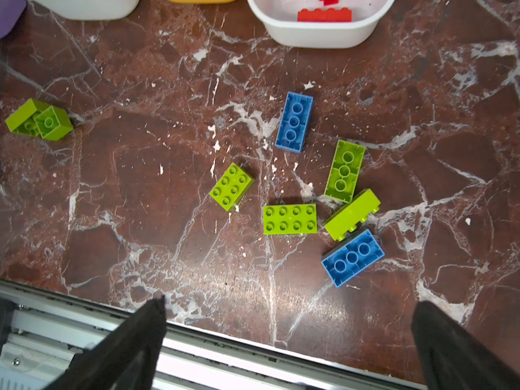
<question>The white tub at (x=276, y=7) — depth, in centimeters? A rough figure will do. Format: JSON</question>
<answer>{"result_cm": 34}</answer>
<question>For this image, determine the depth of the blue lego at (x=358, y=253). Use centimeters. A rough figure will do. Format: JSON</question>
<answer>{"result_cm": 30}</answer>
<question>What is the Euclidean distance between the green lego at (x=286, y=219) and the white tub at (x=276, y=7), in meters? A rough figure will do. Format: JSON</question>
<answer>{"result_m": 0.26}</answer>
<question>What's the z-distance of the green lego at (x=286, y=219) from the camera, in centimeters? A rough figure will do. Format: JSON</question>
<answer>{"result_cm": 30}</answer>
